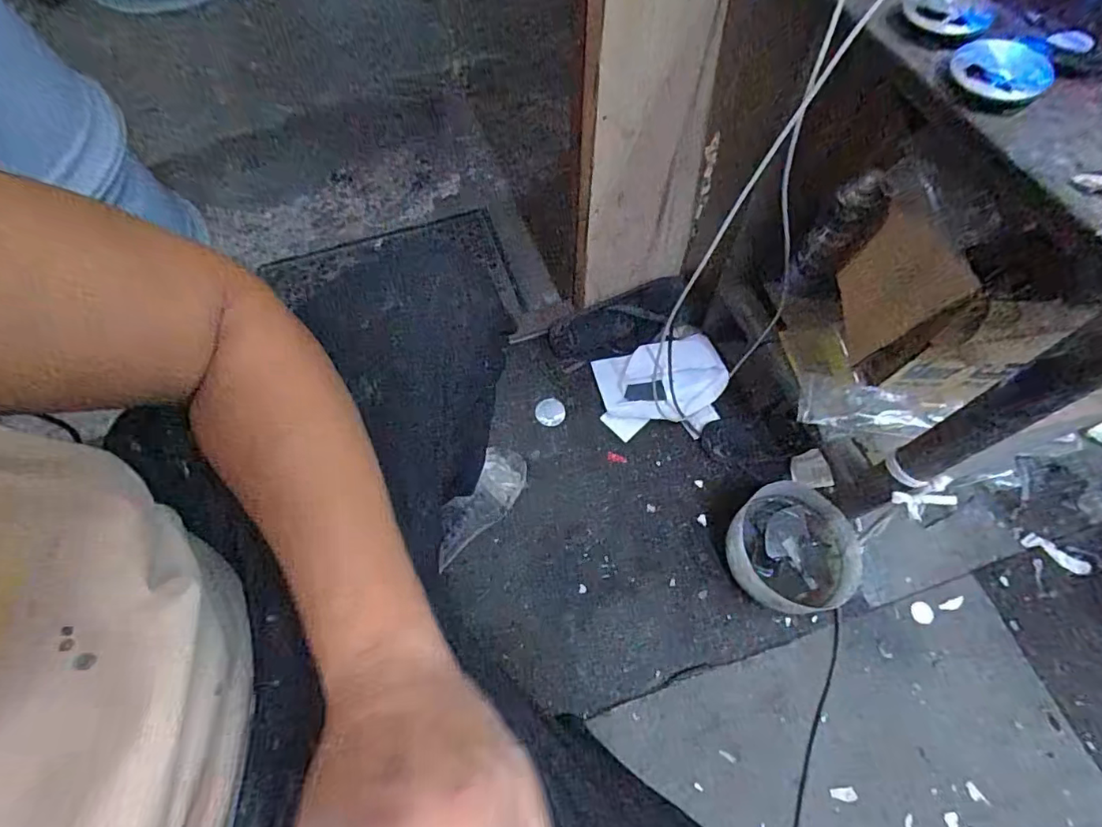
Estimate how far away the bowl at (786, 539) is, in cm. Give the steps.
Opposite edges: (724, 550), (862, 550)
Real size ≈ 18.9 cm
Size in the image = 862 - 724 = 138 px
Focal length ≈ 540 px
Depth = focal length × real size / size in the image = 540 × 18.9 / 138 = 74.0 cm
